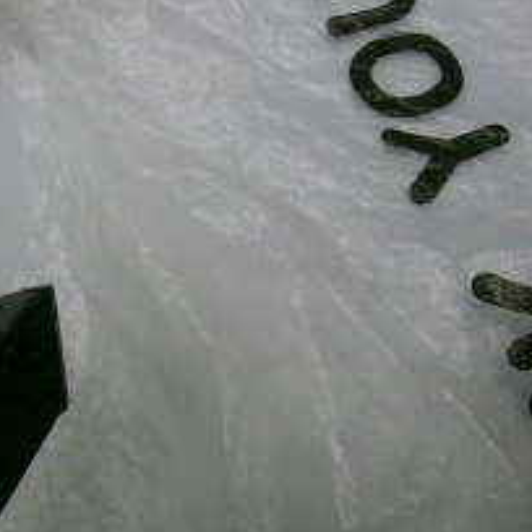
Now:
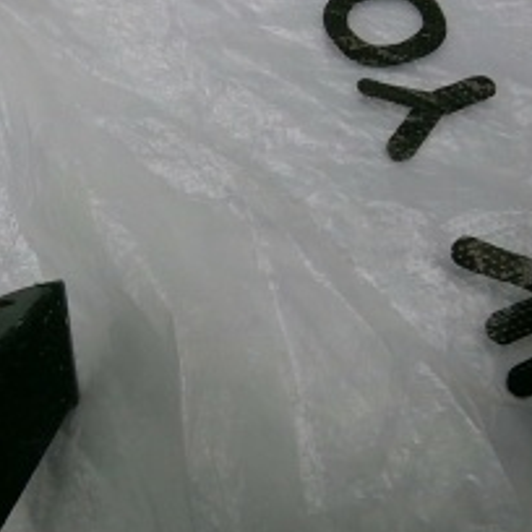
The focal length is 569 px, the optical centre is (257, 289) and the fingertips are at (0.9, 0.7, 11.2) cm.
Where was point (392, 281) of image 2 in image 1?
[416, 315]
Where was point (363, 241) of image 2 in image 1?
[389, 278]
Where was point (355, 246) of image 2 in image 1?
[382, 283]
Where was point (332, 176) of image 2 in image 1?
[359, 219]
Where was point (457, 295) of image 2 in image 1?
[478, 327]
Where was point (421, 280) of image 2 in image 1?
[443, 313]
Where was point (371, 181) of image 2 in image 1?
[395, 223]
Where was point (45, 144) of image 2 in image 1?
[101, 196]
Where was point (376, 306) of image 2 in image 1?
[402, 338]
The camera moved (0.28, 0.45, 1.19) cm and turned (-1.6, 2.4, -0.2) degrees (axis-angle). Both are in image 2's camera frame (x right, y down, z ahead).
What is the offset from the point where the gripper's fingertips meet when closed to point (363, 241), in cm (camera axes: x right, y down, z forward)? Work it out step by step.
Match in image 1: (389, 278)
Lens distortion: small
With the camera's turn undone = (389, 278) rotated by (1.6, -2.4, 0.2) degrees = (364, 263)
Disparity in y = 263 − 241 = 22 px
Pixels from centre = 263 − 289 = -26 px
Depth = (focal length × move down − pixels from centre × move ahead) / disparity = (569 × 0.45 − (-26) × 1.19) / 22 = (256.05 − (-30.94)) / 22 = 286.99 / 22 = 13.0 cm
Right of the camera = (x − centre x) × depth / focal length = (363 − 257) × 13.0 / 569 = 2.4 cm
Down from the camera = (y − centre y) × depth / focal length = (241 − 289) × 13.0 / 569 = -1.1 cm
From the fingertips = (right, down, depth) − fingertips = (2.4, -1.1, 13.0) − (0.9, 0.7, 11.2) = (1.5, -1.8, 1.8) cm
Between the fingers? no
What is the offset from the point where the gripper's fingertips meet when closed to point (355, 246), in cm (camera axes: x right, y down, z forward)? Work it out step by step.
Match in image 1: (382, 283)
Lens distortion: small
With the camera's turn undone = (382, 283) rotated by (1.6, -2.4, 0.2) degrees = (357, 268)
Disparity in y = 268 − 246 = 22 px
Pixels from centre = 268 − 289 = -21 px
Depth = (focal length × move down − pixels from centre × move ahead) / disparity = (569 × 0.45 − (-21) × 1.19) / 22 = (256.05 − (-24.99)) / 22 = 281.04 / 22 = 12.8 cm
Right of the camera = (x − centre x) × depth / focal length = (355 − 257) × 12.8 / 569 = 2.2 cm
Down from the camera = (y − centre y) × depth / focal length = (246 − 289) × 12.8 / 569 = -1.0 cm
From the fingertips = (right, down, depth) − fingertips = (2.2, -1.0, 12.8) − (0.9, 0.7, 11.2) = (1.3, -1.7, 1.6) cm
Between the fingers? no
